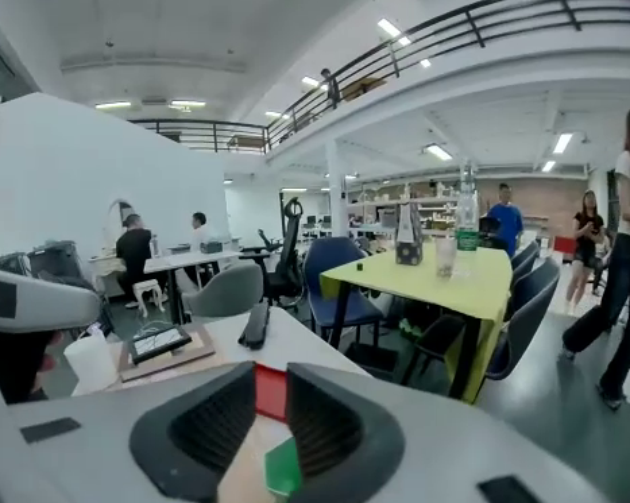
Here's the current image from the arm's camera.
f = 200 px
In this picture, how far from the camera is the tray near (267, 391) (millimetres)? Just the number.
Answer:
323
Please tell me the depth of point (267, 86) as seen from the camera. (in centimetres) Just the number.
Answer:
416.5
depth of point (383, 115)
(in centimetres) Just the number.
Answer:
267.7
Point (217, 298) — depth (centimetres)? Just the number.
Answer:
84.1
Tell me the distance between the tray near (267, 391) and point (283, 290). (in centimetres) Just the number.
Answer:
133.5
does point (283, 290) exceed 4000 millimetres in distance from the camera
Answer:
nope
